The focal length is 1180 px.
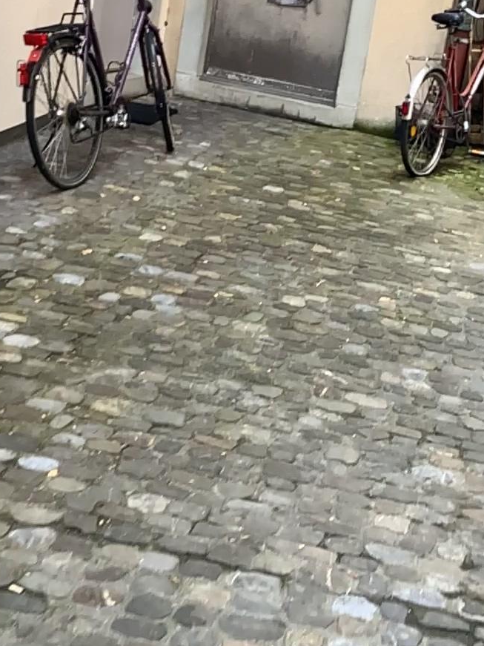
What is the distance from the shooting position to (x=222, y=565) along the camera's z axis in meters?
2.77

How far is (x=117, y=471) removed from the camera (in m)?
3.14

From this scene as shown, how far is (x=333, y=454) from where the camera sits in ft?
11.0

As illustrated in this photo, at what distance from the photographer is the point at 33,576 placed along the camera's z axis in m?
2.67

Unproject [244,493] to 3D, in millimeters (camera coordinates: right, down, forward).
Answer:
(10, 429, 3098)

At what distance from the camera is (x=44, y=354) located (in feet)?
12.4

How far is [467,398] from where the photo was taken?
3845 mm

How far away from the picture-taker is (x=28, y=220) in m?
4.99

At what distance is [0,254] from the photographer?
15.0 ft

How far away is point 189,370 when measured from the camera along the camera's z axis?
12.5ft
